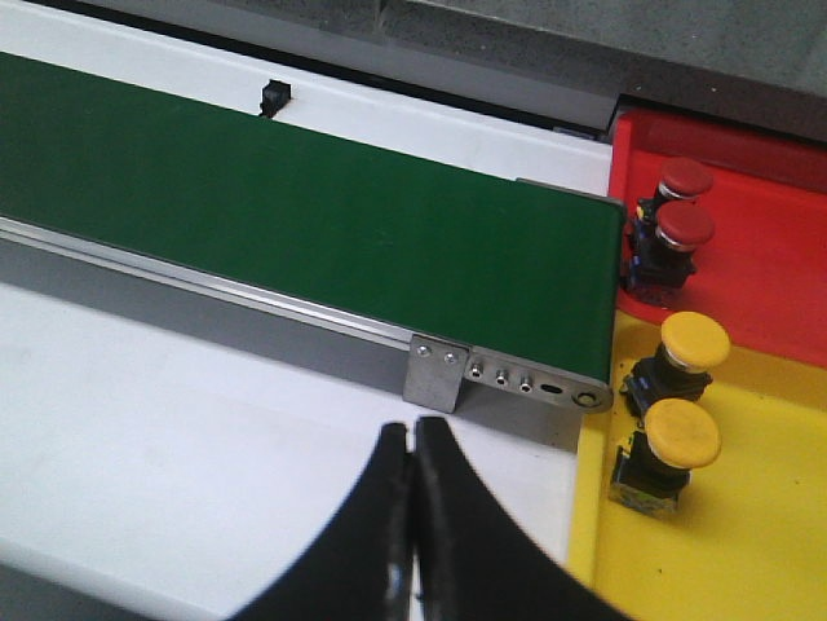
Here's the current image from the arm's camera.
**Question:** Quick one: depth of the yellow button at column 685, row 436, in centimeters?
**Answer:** ~31.7 cm.

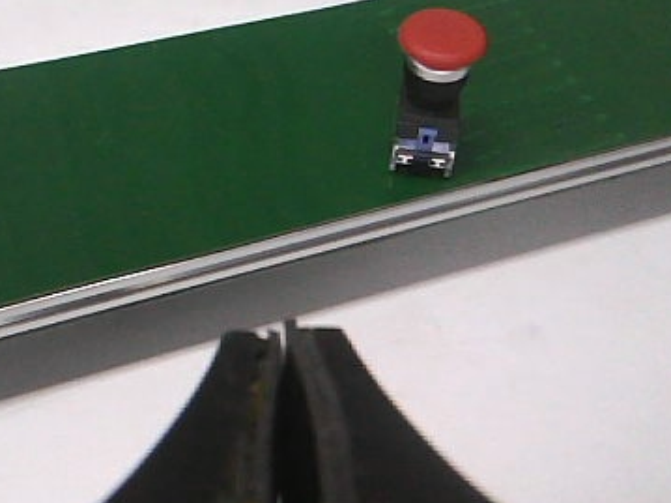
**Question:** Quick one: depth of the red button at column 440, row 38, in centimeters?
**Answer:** ~40.2 cm.

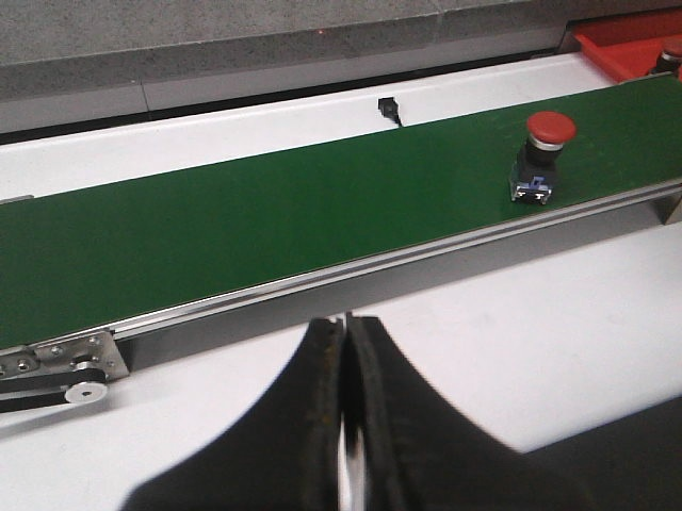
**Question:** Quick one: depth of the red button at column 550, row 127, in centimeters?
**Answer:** ~43.7 cm.

